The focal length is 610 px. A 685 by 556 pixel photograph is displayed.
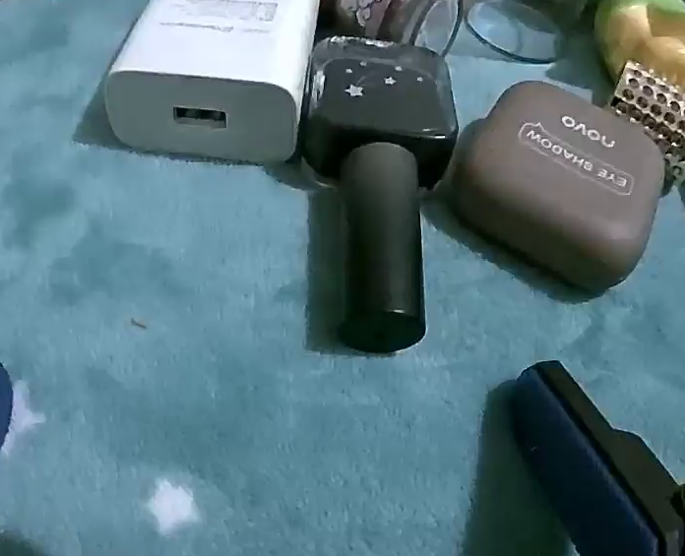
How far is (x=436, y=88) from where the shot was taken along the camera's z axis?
139mm

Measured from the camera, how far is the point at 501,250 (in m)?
0.137

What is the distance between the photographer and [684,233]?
0.150 meters

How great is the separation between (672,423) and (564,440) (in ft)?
0.147

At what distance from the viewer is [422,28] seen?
0.499ft

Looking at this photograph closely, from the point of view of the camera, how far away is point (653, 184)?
0.447ft

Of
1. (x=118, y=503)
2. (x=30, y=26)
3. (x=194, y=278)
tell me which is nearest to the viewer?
(x=118, y=503)

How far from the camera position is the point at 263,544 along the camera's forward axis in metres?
0.097

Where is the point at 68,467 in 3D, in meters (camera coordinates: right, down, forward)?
(-0.047, 0.035, 0.097)

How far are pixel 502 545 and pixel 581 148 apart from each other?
0.297 feet

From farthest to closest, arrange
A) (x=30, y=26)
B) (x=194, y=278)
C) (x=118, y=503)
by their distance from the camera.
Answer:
(x=30, y=26)
(x=194, y=278)
(x=118, y=503)

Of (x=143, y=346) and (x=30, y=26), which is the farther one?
(x=30, y=26)

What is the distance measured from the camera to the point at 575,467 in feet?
0.300

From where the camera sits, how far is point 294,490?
0.103 metres

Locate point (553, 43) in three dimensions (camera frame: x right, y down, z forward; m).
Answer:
(0.069, -0.072, 0.175)

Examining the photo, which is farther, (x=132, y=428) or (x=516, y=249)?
(x=516, y=249)

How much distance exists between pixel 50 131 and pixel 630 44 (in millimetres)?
170

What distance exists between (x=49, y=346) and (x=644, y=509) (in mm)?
106

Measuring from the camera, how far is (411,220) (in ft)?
0.398

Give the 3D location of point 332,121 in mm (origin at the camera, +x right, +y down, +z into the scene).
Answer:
(-2, -34, 128)

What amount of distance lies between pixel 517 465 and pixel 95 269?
9.3 centimetres

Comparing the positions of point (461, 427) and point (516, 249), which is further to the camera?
point (516, 249)
